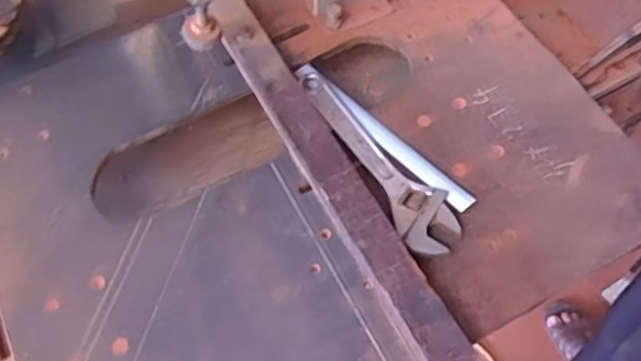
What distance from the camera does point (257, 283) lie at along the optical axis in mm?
464

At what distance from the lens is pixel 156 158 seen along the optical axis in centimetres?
57.1

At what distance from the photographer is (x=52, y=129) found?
53.5 centimetres

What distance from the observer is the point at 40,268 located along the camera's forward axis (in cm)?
48.2

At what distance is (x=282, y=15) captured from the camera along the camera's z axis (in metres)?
0.576

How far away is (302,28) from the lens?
57.9cm

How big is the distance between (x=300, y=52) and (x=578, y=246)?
28.8 centimetres

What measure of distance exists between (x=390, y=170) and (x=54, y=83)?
319mm

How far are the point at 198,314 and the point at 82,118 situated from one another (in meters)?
0.214

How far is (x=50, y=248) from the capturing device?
491 mm

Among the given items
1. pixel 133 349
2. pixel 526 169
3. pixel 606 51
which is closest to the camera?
pixel 133 349

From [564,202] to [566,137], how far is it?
0.202 ft

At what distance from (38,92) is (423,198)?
1.178ft

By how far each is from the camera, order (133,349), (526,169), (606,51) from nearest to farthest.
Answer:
(133,349) < (526,169) < (606,51)

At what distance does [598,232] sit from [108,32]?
0.522 meters

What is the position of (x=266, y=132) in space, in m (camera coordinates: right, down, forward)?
(-0.052, -0.046, 0.583)

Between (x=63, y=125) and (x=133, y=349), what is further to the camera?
(x=63, y=125)

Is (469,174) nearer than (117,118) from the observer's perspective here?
Yes

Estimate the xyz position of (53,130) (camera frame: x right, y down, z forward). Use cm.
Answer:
(-23.4, -4.3, 53.4)

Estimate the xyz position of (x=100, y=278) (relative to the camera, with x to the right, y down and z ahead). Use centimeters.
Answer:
(-17.1, 7.6, 47.4)

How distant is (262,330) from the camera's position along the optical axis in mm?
448

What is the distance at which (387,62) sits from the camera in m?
0.609

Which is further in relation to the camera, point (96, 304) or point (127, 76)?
point (127, 76)
